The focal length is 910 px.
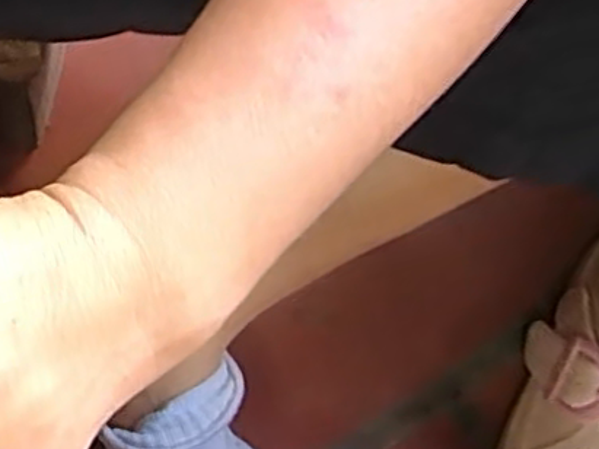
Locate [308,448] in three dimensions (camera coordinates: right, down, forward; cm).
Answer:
(0.4, 13.3, 54.0)

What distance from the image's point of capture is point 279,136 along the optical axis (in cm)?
21.7

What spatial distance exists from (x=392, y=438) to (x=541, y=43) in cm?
25.8

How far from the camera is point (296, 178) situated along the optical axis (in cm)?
22.1

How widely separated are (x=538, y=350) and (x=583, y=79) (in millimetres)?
208

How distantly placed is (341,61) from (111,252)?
7.2cm

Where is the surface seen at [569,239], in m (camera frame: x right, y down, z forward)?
(0.161, 0.012, 0.616)

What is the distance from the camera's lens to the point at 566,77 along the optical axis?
37.9 cm

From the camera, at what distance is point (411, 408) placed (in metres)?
0.558

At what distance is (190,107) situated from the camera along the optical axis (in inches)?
8.38

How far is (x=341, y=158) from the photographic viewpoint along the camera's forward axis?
0.757 ft

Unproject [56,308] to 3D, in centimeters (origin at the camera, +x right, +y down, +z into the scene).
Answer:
(-5.2, 1.8, 18.6)

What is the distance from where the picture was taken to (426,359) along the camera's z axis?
596mm

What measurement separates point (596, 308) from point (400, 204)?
6.94 inches

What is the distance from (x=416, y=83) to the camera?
24.2 cm

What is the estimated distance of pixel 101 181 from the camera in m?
0.203
